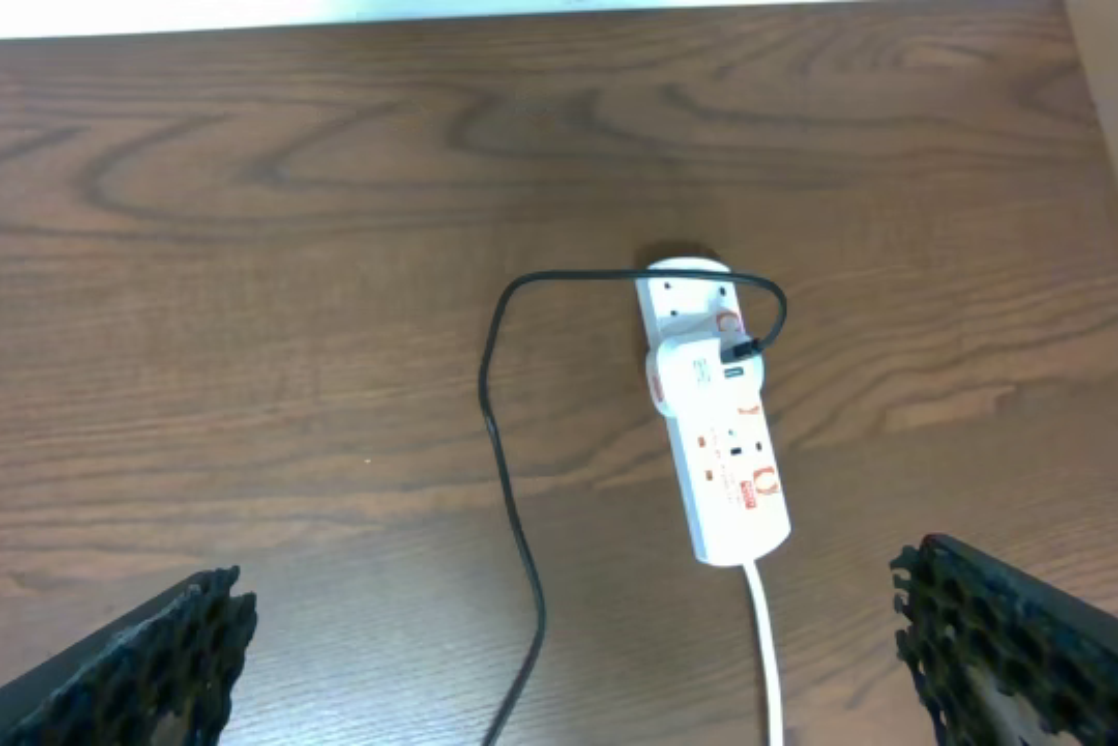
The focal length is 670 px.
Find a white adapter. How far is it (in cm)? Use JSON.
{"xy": [704, 390], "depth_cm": 41.7}
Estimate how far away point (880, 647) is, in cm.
47.2
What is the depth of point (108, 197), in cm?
43.3
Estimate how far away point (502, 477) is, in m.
0.444
